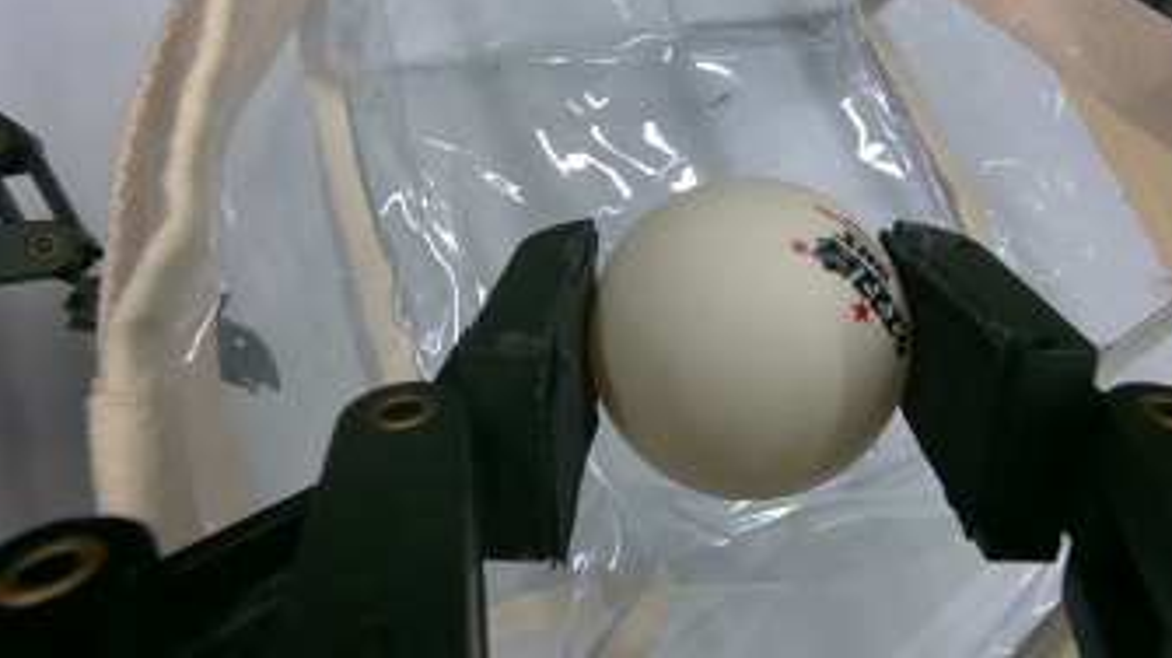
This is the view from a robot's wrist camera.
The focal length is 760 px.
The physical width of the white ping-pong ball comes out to 3.6 centimetres.
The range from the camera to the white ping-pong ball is 8.0 centimetres.
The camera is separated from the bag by 36.2 centimetres.
